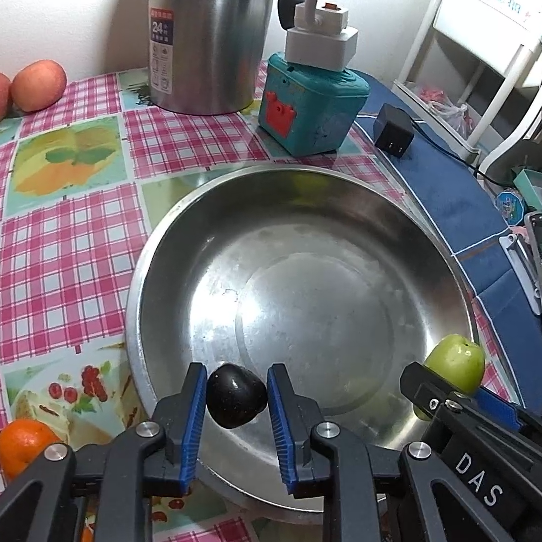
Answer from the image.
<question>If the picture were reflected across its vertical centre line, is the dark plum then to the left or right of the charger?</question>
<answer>Right</answer>
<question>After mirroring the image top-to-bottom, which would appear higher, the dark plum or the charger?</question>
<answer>The dark plum</answer>
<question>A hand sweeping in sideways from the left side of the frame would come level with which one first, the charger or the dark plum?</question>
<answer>The dark plum</answer>
